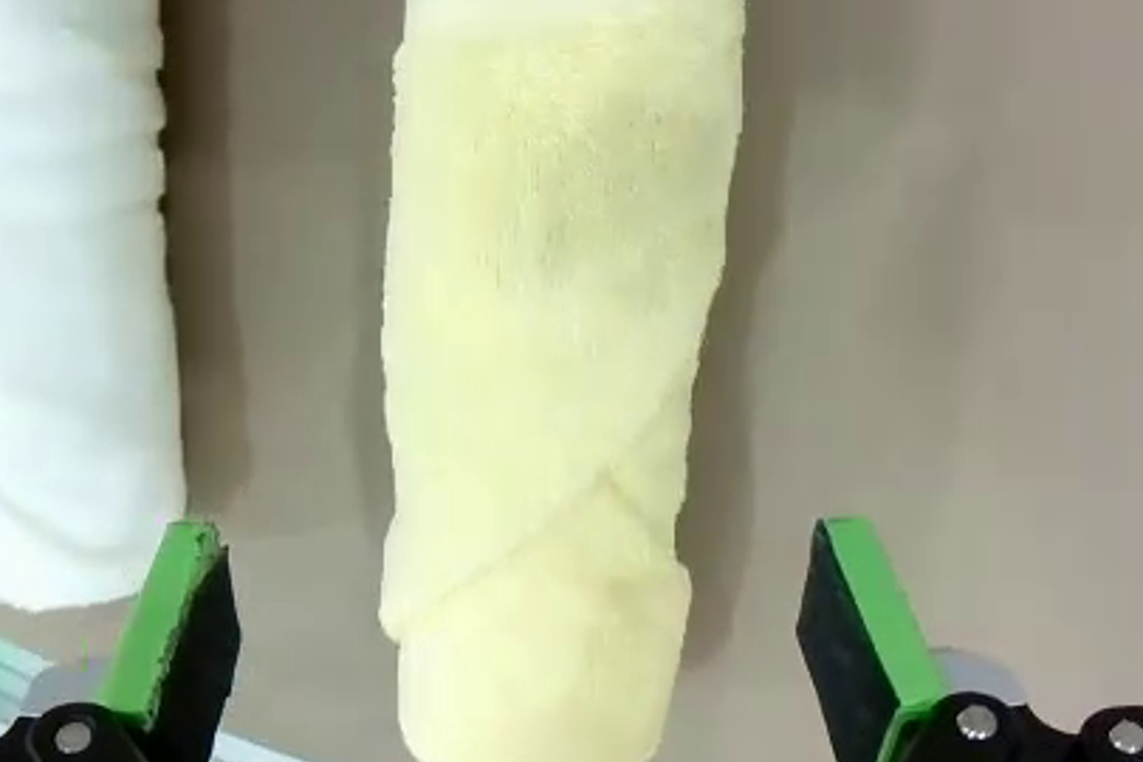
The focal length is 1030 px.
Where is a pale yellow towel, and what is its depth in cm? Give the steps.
Position in the image: (554, 297)
Opposite edges: (381, 336), (702, 351)
Size in the image = √((702 - 381)² + (351 - 336)²) = 321 px
Actual size ≈ 7.4 cm
Distance from the camera = focal length × actual size / size in the image = 1030 × 7.4 / 321 = 23.7 cm
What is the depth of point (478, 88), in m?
0.210
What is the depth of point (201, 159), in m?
0.315
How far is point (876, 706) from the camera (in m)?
0.106
